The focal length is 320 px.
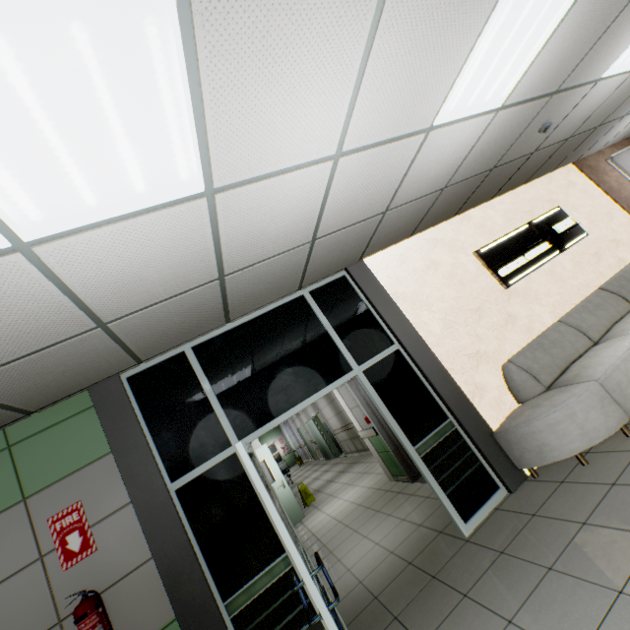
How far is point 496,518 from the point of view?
326cm

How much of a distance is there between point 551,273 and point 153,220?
583 cm

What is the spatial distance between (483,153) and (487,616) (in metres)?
4.44

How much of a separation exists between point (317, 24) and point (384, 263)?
130 inches

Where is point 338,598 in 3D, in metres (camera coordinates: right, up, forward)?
(0.16, -1.92, 2.13)

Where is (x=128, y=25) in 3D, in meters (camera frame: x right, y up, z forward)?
(-0.67, 1.04, 1.13)

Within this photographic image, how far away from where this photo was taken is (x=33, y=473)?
2830 millimetres

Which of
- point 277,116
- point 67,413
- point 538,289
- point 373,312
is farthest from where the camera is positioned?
point 538,289

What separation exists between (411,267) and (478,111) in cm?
209

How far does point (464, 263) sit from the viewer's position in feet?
16.0

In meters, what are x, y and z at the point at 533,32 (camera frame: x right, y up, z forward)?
(1.67, 2.16, 2.42)

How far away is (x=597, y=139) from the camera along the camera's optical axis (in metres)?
6.18

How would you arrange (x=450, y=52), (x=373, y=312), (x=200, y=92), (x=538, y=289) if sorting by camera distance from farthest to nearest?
(x=538, y=289), (x=373, y=312), (x=450, y=52), (x=200, y=92)

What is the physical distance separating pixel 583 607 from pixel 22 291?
3.86m

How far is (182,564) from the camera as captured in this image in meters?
2.73

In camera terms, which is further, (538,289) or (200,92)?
(538,289)

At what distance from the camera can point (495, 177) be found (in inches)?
186

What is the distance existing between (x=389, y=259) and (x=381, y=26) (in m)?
3.13

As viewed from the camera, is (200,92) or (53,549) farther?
(53,549)

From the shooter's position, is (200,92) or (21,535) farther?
(21,535)

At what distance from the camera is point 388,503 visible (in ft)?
17.9

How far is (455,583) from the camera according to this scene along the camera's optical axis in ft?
9.11

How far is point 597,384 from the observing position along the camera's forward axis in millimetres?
3254
